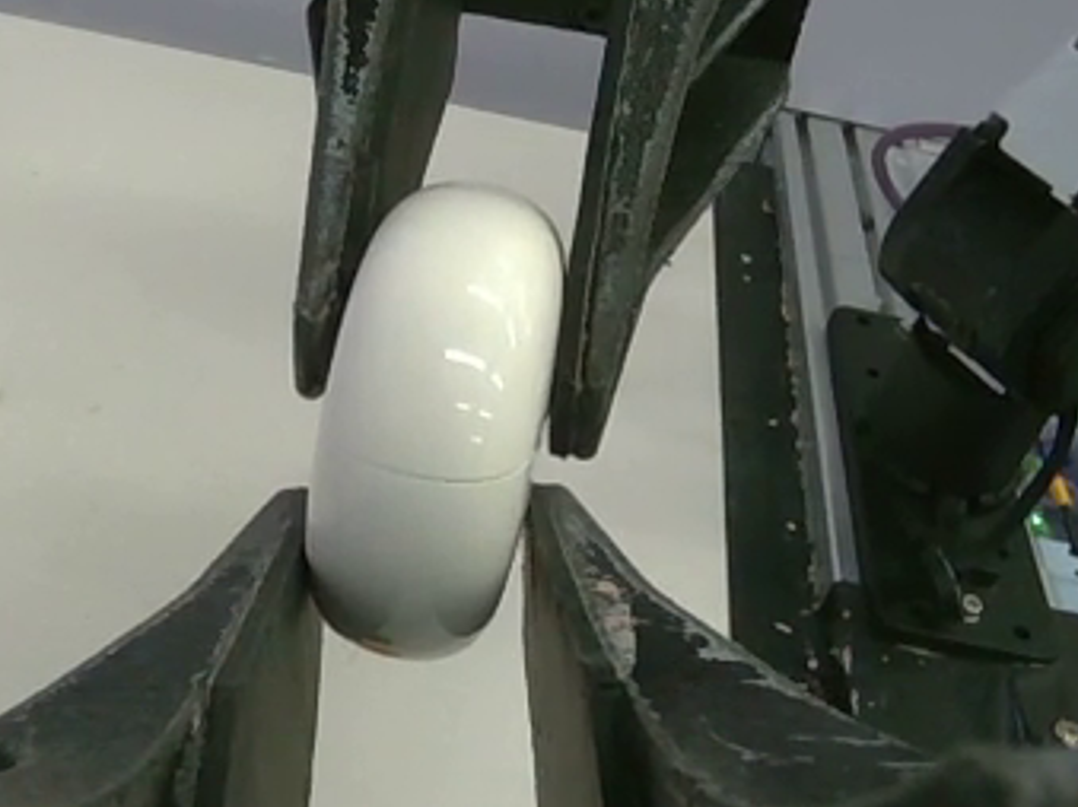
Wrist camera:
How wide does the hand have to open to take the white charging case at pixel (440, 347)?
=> 20mm
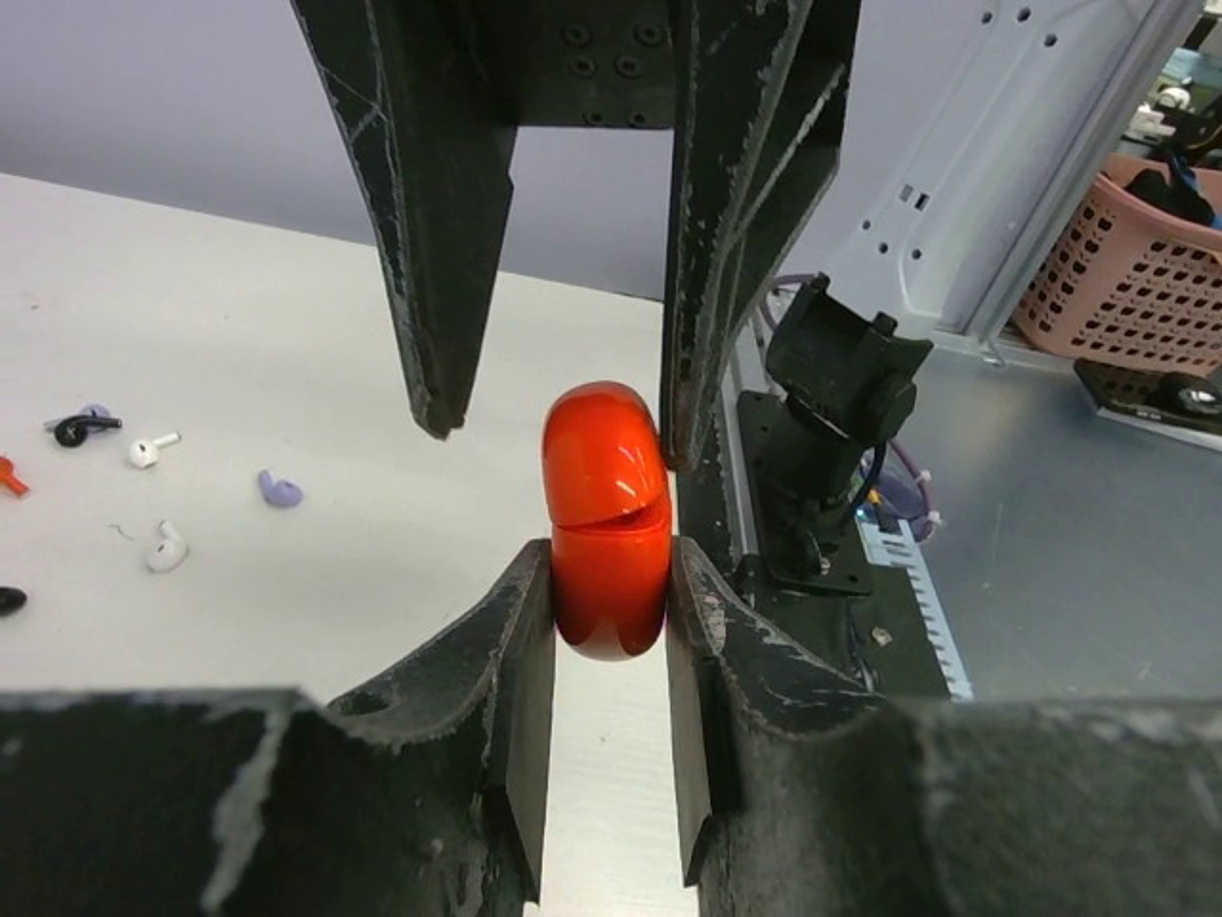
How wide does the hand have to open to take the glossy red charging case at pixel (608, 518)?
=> 20mm
